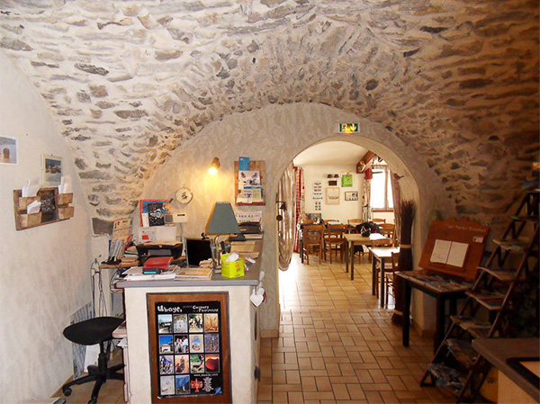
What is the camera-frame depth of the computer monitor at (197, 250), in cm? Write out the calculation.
Opposite edges: (197, 238), (197, 266)
Actual span parallel to the image plane: about 22.0 cm
Span in the image = 266 - 238 = 28 px
Focal length: about 380 px
Depth = focal length * actual span / span in the image = 380 * 22.0 / 28 = 298.6 cm
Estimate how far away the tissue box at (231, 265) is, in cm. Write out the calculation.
Opposite edges: (232, 253), (232, 278)
Actual span parallel to the image plane: about 18.0 cm
Span in the image = 278 - 253 = 25 px
Depth = focal length * actual span / span in the image = 380 * 18.0 / 25 = 273.6 cm
